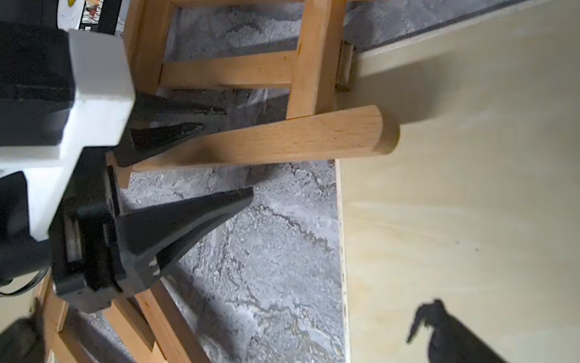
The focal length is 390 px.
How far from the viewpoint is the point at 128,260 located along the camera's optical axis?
199 millimetres

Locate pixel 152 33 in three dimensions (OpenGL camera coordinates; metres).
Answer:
(-0.115, 0.115, -0.303)

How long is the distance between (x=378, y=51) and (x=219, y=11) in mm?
153

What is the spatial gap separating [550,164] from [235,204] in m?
0.14

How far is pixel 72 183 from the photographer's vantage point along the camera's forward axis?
196 mm

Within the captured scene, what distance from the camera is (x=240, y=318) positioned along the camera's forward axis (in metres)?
0.27

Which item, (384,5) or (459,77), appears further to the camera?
(384,5)

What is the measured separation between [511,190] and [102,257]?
19.1 centimetres

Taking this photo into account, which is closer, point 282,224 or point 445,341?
point 445,341

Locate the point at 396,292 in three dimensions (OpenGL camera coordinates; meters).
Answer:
(0.048, -0.047, -0.202)

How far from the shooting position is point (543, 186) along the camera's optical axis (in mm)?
169

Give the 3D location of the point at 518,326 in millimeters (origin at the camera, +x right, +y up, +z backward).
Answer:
(85, -50, -174)

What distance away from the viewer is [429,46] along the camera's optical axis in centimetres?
19.6

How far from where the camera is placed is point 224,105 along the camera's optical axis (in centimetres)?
29.2

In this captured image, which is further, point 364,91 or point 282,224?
point 282,224

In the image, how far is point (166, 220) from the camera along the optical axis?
0.671 ft

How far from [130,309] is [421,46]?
0.30 metres

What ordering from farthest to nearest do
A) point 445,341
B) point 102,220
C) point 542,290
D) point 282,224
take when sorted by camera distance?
point 282,224, point 102,220, point 542,290, point 445,341

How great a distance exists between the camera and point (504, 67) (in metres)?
0.18

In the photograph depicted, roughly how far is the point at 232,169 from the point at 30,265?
0.445 feet

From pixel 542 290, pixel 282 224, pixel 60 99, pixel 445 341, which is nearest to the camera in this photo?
pixel 445 341

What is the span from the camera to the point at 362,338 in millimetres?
213

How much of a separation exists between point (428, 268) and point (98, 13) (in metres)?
0.43
